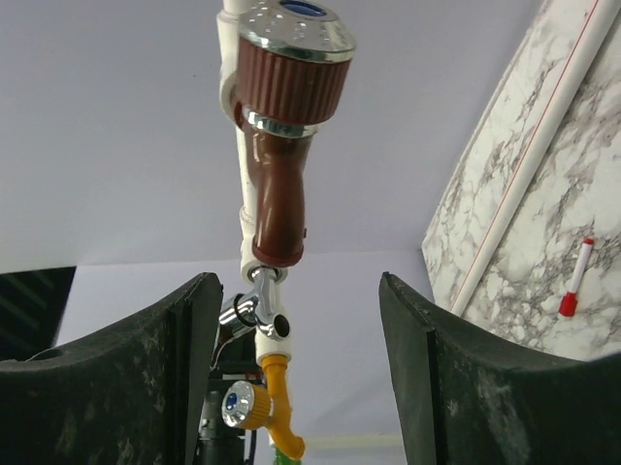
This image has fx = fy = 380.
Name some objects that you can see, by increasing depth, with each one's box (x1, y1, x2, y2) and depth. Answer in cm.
- brown valve: [232, 0, 355, 267]; 10.5 cm
- chrome metal fitting: [242, 107, 321, 139]; 12.5 cm
- white pipe: [216, 0, 261, 285]; 19.4 cm
- white pipe: [451, 0, 621, 316]; 41.9 cm
- red and white marker: [559, 238, 594, 317]; 47.1 cm
- white pipe: [305, 434, 404, 450]; 80.5 cm

